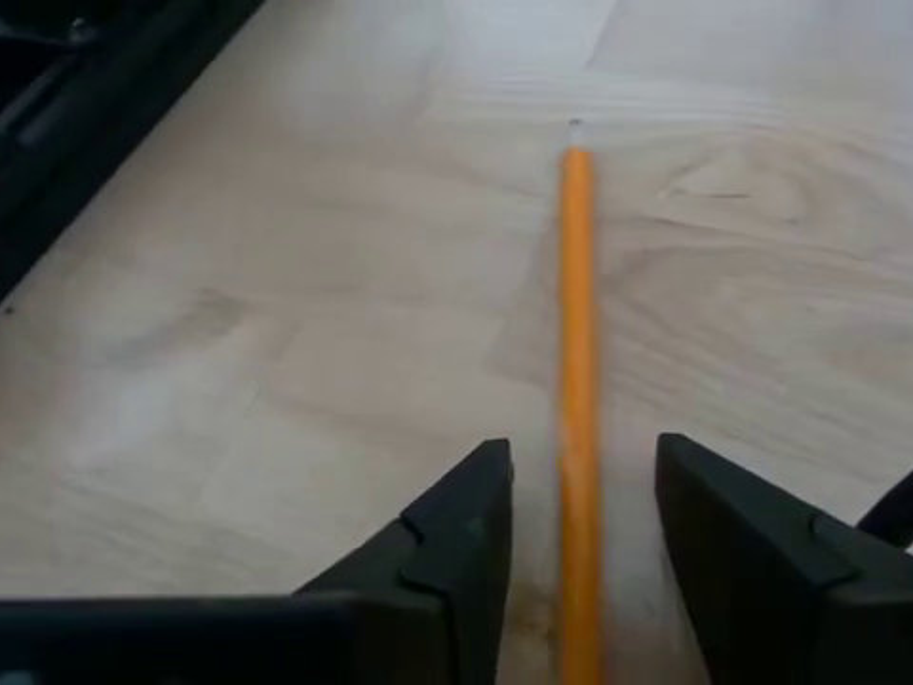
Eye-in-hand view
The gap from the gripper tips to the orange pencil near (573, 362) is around 19 mm.
